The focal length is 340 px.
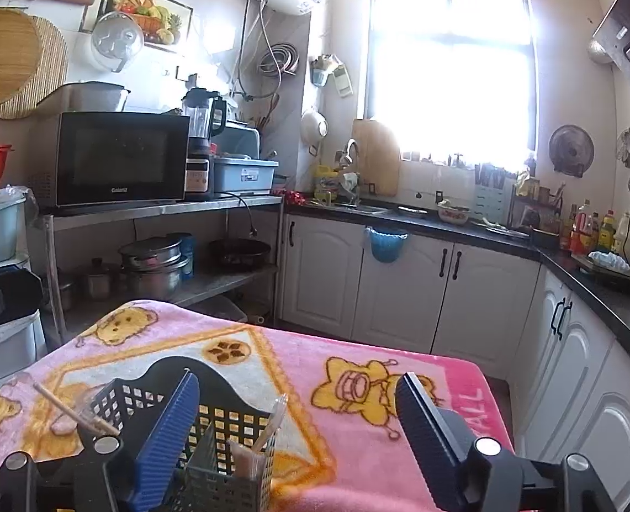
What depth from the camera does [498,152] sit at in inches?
70.71

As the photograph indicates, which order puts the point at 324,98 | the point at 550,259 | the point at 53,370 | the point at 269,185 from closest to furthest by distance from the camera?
the point at 53,370 → the point at 550,259 → the point at 269,185 → the point at 324,98

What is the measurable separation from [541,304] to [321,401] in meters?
1.123

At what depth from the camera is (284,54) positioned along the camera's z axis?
5.702 ft

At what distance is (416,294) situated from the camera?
4.958 ft

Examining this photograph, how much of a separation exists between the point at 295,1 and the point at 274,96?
0.626m

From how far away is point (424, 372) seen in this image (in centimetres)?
58.6

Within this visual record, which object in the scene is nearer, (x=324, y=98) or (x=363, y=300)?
(x=363, y=300)

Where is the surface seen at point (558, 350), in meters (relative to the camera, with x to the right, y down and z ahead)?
(0.771, 0.269, 0.831)

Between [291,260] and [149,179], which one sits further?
[291,260]

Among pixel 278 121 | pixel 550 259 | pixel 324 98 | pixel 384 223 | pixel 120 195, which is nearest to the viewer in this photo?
pixel 120 195

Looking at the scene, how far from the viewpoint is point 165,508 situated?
0.782 ft

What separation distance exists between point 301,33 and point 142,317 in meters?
1.893

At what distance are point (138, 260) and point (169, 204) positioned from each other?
0.213 meters

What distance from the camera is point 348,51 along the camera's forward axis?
1.992 meters

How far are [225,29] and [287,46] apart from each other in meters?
0.385

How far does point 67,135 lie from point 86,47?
0.587 meters

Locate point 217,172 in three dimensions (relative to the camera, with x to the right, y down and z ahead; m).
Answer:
(-0.392, -0.350, 1.323)

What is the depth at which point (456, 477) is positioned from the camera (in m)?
0.067

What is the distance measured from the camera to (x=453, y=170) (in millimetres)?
1870

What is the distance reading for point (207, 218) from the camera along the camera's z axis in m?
1.756

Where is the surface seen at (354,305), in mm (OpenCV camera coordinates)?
(197, 243, 1658)

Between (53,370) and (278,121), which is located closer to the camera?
(53,370)
